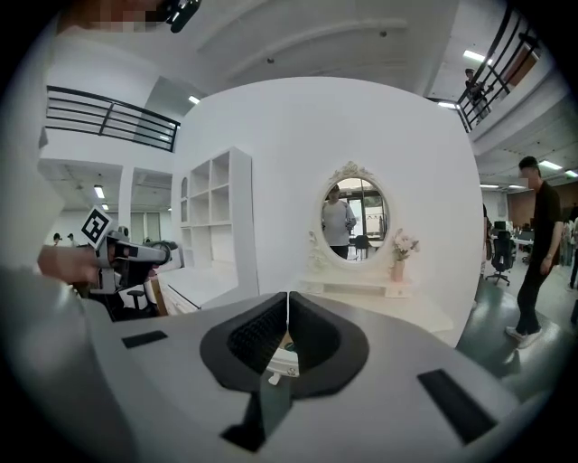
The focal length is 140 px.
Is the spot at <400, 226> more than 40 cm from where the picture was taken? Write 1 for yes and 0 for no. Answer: 1
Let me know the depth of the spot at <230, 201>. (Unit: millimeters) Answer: The camera is 1010 mm from the spot at <230, 201>.
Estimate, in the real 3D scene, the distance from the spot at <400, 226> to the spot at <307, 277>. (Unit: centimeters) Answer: Approximately 69.3 cm.
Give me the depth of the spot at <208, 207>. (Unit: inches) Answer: 58.9 in.
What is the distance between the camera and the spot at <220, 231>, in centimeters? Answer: About 146.3 cm from the camera.
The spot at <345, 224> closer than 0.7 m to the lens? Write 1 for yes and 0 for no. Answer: 0
